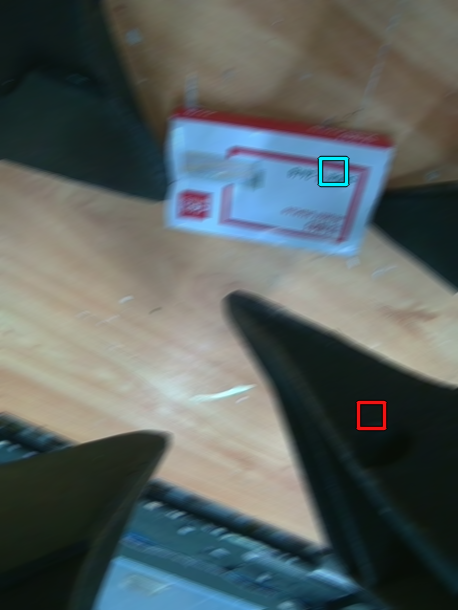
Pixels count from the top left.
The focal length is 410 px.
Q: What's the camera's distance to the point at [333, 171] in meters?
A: 0.128 metres
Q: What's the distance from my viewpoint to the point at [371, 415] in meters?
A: 0.061 metres
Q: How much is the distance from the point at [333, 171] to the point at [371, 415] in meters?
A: 0.089 metres
